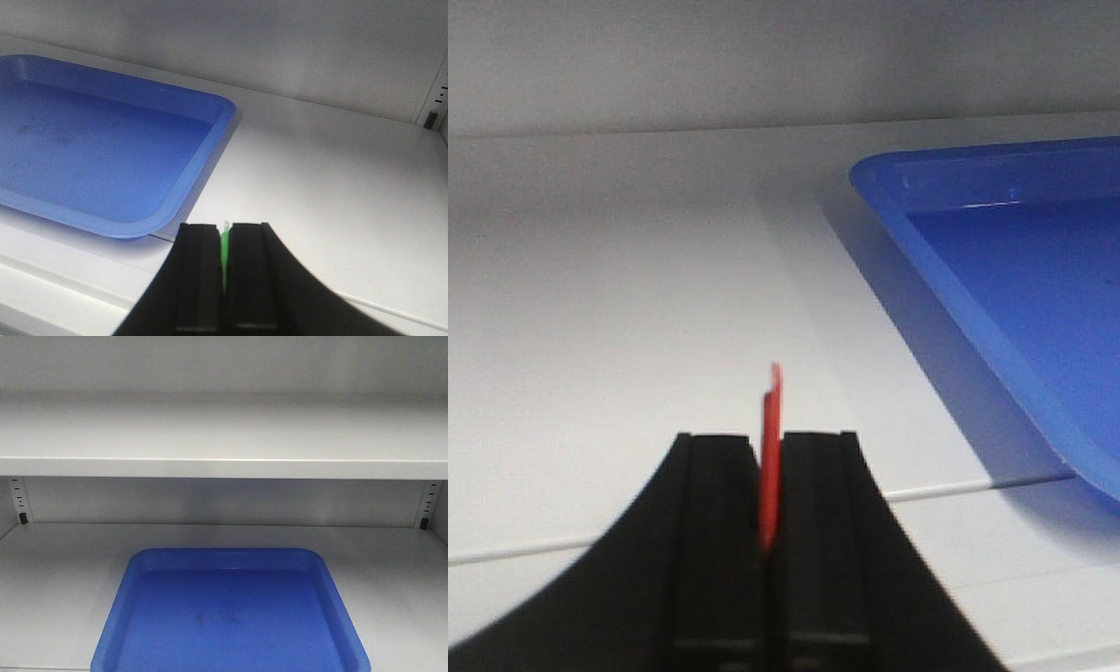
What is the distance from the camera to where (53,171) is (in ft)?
1.038

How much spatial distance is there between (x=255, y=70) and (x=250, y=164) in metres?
0.235

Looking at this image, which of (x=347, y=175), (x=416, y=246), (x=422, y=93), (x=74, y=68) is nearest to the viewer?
(x=416, y=246)

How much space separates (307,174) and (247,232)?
10.74 inches

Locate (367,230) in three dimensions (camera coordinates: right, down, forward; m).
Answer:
(0.126, 0.065, 0.304)

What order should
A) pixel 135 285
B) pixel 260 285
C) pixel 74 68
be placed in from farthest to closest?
pixel 74 68 > pixel 135 285 > pixel 260 285

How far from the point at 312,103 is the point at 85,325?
0.435m

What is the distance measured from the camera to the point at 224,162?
0.369 metres

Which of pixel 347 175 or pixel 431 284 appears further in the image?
pixel 347 175

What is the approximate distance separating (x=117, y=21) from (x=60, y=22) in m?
0.114

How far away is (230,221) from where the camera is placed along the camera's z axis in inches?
11.48

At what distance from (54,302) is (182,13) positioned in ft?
1.504

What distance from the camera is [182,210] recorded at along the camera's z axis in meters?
0.297

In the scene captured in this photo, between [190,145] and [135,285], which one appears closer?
[135,285]

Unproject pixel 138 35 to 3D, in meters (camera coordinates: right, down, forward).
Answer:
(-0.142, -0.204, 0.586)

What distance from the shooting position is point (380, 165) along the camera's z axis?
40.2 centimetres

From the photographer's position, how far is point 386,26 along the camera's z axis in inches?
18.50

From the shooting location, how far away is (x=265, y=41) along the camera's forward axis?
1.732ft

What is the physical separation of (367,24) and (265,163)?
0.857 ft

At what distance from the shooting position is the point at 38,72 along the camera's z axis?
0.476 m

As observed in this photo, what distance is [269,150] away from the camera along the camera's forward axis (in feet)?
1.320

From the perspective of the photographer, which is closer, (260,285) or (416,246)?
(260,285)

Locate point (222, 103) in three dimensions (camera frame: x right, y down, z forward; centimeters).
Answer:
(0.0, -6.4, 42.2)
